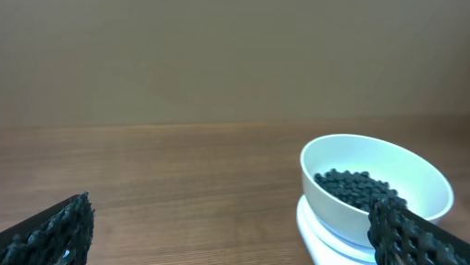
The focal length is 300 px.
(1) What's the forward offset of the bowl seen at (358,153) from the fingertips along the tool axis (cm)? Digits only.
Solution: 28.6
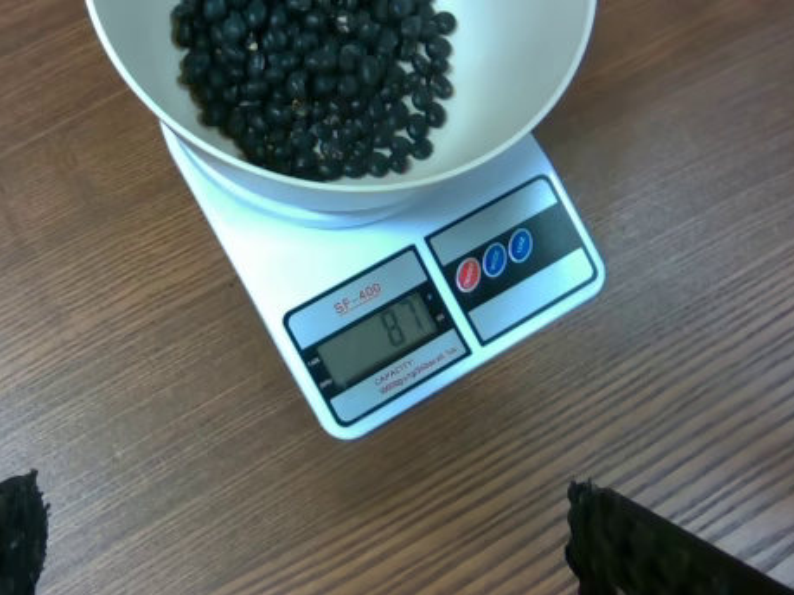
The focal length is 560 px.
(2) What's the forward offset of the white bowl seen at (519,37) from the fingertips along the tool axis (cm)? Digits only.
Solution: 17.4
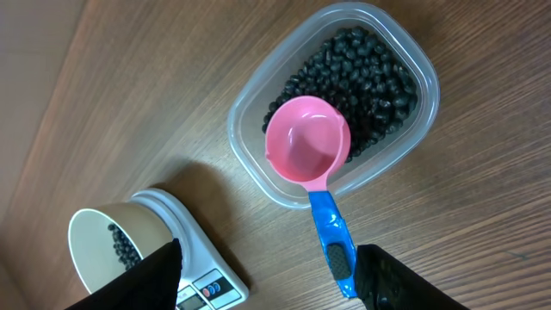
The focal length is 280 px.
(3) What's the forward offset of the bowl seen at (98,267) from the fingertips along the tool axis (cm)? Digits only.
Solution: 23.2
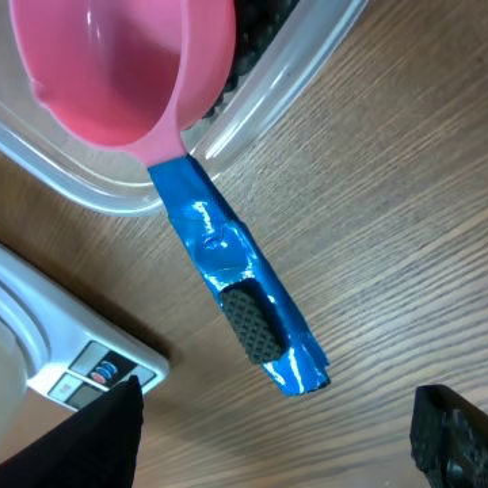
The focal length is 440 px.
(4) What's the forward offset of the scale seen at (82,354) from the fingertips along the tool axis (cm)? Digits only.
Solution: 19.6
